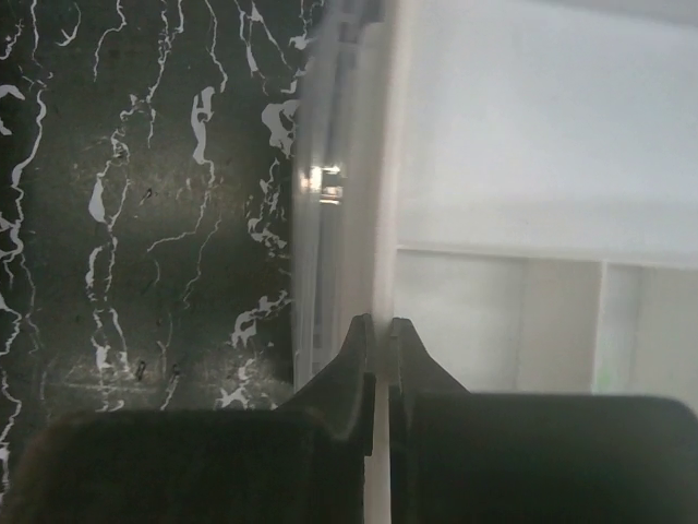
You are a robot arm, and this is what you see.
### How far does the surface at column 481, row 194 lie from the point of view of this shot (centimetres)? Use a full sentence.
The surface at column 481, row 194 appears at a camera distance of 22.4 cm.

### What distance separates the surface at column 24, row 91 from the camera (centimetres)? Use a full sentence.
The z-distance from the camera to the surface at column 24, row 91 is 30.1 cm.

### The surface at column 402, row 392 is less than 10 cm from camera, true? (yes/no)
yes

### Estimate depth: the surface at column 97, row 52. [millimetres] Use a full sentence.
From the lens, the surface at column 97, row 52 is about 310 mm away.

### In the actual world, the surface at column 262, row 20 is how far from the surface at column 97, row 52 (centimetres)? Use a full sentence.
The distance of the surface at column 262, row 20 from the surface at column 97, row 52 is about 10.8 cm.

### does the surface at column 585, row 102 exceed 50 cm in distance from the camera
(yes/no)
no

